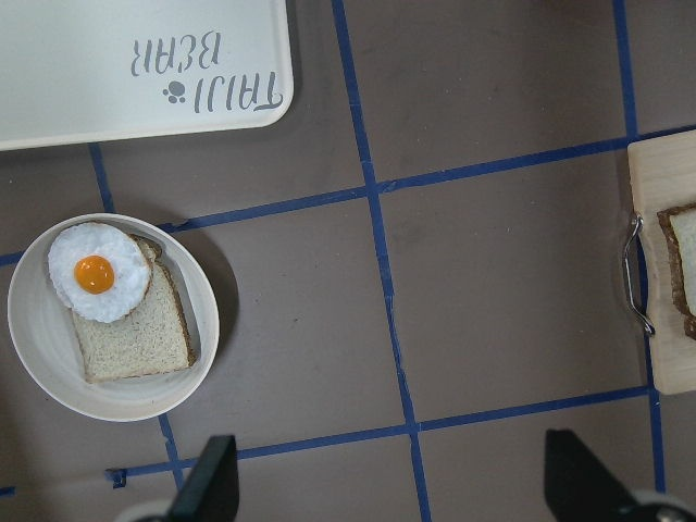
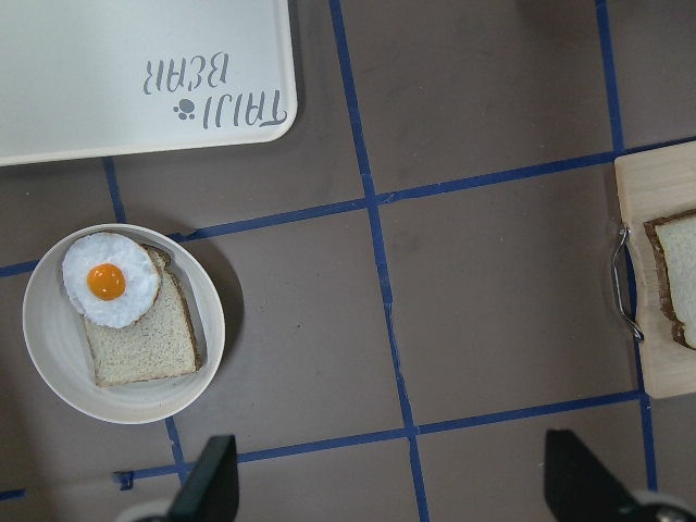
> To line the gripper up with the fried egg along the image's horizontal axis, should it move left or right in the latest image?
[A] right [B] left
[B] left
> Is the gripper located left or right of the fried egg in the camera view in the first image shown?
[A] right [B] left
[A] right
